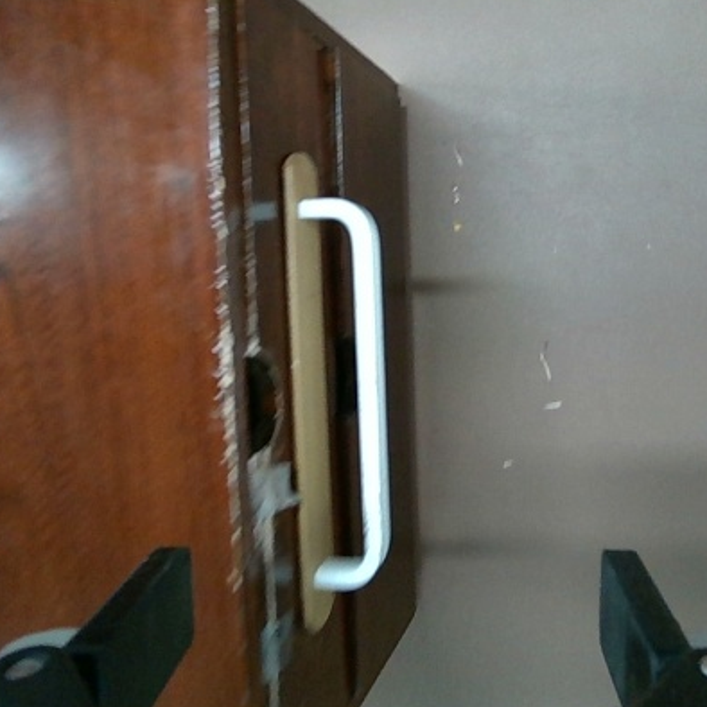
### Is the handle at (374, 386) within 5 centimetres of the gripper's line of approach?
yes

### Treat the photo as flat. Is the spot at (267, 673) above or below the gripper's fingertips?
below

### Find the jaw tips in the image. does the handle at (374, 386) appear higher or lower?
higher

